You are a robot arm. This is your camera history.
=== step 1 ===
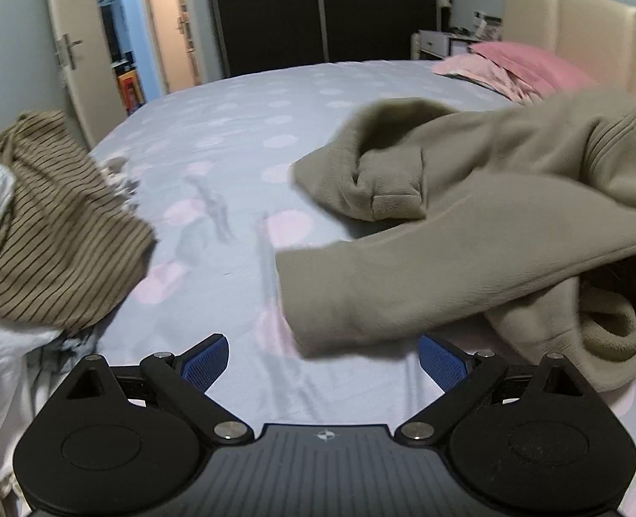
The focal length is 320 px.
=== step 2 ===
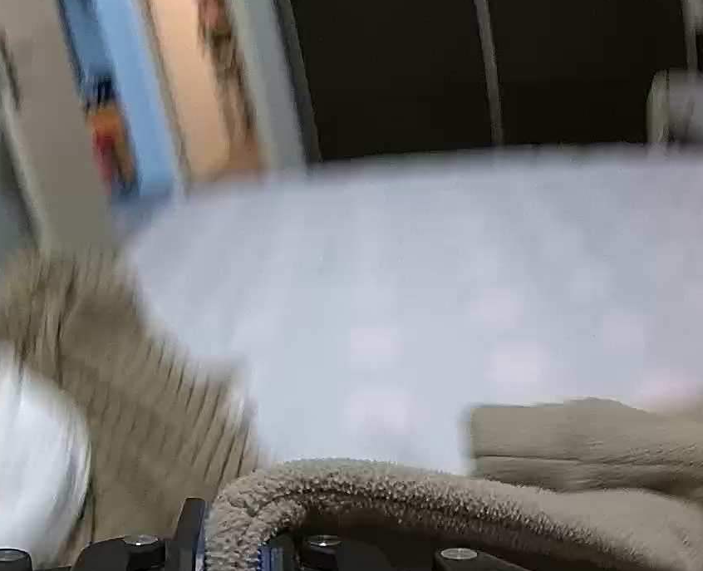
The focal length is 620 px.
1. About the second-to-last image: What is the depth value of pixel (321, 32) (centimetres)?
185.6 cm
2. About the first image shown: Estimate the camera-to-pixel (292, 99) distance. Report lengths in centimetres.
83.9 cm
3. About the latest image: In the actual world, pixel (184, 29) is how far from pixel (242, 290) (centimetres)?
313.3 cm
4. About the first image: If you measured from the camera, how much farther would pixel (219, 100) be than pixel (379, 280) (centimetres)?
72.6 cm
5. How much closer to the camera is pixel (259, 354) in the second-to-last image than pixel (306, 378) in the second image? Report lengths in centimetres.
43.0 cm
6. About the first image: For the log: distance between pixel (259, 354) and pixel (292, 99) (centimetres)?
78.9 cm
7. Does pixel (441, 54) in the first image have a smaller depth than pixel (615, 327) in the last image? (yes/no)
no
